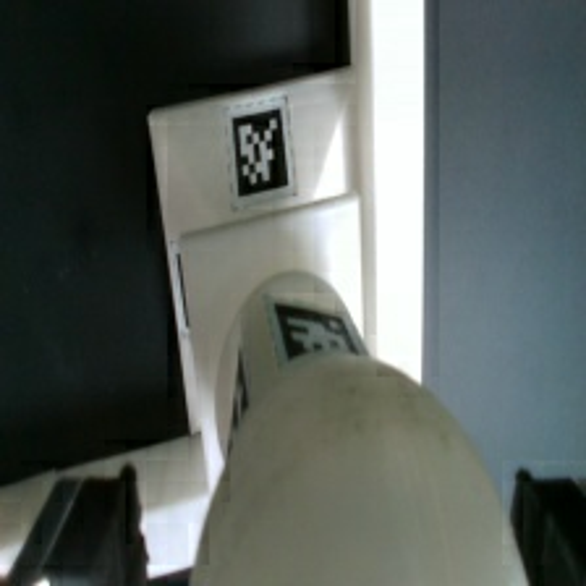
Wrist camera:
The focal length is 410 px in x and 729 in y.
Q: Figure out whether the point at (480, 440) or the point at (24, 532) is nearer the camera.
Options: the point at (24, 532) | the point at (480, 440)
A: the point at (24, 532)
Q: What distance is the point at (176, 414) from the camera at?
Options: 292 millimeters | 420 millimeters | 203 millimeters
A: 203 millimeters
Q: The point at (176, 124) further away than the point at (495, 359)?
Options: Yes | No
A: No
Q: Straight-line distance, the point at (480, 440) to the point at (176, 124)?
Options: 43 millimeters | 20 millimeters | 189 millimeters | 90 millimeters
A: 189 millimeters
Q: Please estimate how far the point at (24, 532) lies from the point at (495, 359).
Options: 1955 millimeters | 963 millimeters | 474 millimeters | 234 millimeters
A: 234 millimeters
